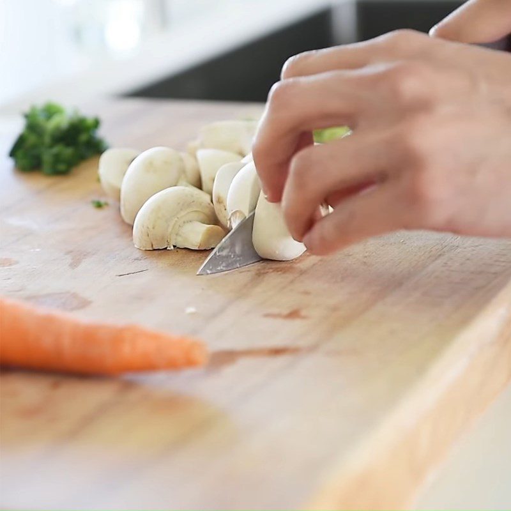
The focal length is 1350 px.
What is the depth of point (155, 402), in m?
0.557
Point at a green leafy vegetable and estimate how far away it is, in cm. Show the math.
Pixel: (56, 140)
Opposite edges: (11, 149), (96, 132)
Size in pixels = √((96 − 11)² + (149 − 132)²) = 87 px
True size ≈ 5.5 cm
Depth = focal length × true size ÷ size in pixels = 1350 × 5.5 ÷ 87 = 85.3 cm
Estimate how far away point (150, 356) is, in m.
0.568
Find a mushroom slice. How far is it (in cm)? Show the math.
Pixel: (177, 221)
Opposite edges: (133, 224), (216, 219)
Size in pixels = √((216 − 133)² + (224 − 219)²) = 83 px
True size ≈ 4.3 cm
Depth = focal length × true size ÷ size in pixels = 1350 × 4.3 ÷ 83 = 69.9 cm
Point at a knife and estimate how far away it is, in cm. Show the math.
Pixel: (232, 250)
Opposite edges: (198, 274), (255, 212)
Size in pixels = √((255 − 198)² + (274 − 212)²) = 84 px
True size ≈ 4.2 cm
Depth = focal length × true size ÷ size in pixels = 1350 × 4.2 ÷ 84 = 67.5 cm
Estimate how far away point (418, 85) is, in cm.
56.4
